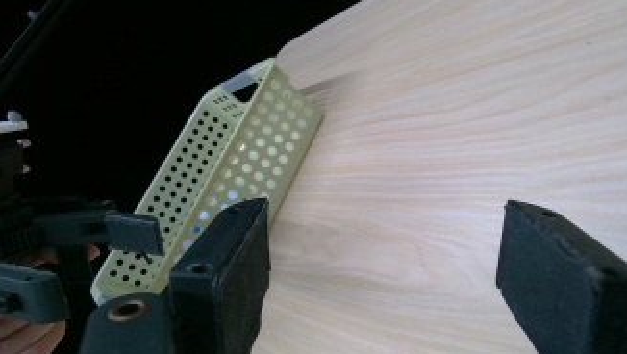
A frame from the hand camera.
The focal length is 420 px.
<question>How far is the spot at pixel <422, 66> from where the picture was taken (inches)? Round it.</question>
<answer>15</answer>
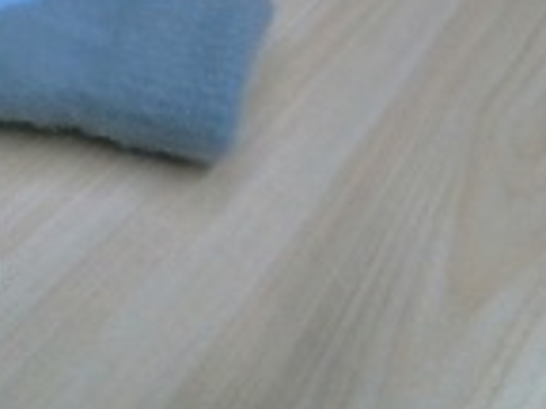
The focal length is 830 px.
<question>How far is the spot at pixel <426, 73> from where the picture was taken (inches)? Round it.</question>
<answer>9</answer>
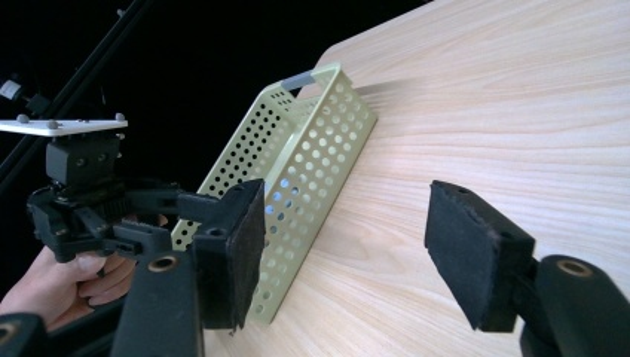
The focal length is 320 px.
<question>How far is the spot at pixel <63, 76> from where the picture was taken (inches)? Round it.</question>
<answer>33</answer>
